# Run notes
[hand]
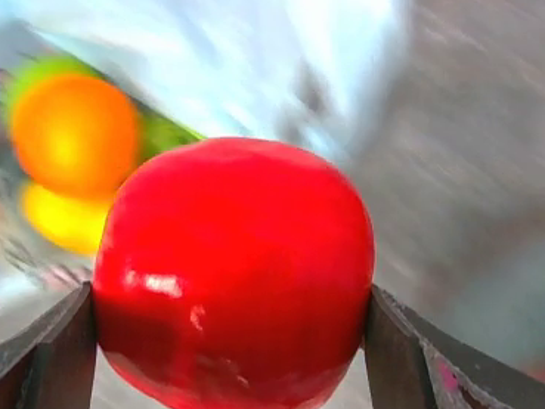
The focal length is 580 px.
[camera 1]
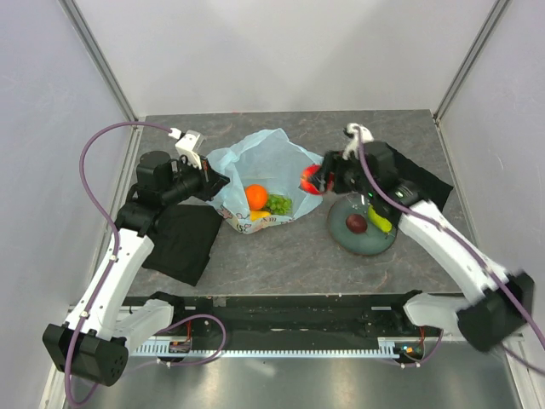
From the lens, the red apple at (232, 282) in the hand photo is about 123 mm away.
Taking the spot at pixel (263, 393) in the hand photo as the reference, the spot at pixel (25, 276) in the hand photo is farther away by 196 mm.
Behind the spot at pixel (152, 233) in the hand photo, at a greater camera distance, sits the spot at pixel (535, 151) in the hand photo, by 215 mm.
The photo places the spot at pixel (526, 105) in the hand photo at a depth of 347 mm.
